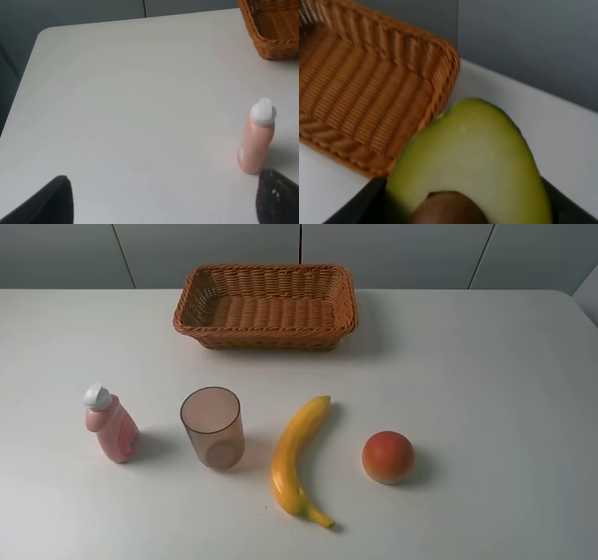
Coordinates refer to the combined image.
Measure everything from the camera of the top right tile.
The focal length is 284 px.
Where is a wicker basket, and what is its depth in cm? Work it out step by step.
Pixel: (359, 103)
Edge pixels: (328, 156), (387, 16)
Apparent size = √((387 - 328)² + (156 - 16)²) = 152 px
True size ≈ 20.1 cm
Depth = focal length · true size / apparent size = 284 · 20.1 / 152 = 37.6 cm
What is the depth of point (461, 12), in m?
0.497
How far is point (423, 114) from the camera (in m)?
0.409
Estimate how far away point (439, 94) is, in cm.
35.8
